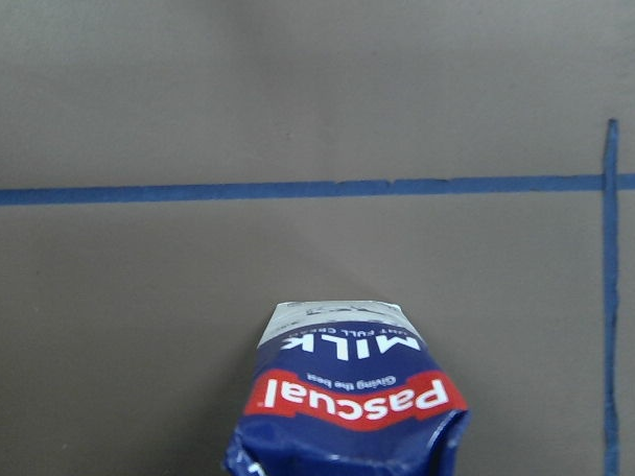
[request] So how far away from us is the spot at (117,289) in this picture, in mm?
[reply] 298mm
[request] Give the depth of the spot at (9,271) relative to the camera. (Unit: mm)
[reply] 298mm
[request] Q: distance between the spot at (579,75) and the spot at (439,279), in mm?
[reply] 150mm
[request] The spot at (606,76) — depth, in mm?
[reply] 296mm
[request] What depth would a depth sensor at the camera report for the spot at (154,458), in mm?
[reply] 300mm
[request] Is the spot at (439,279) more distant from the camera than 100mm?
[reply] Yes
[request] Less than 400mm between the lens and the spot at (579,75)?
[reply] Yes
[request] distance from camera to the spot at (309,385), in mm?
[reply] 171mm
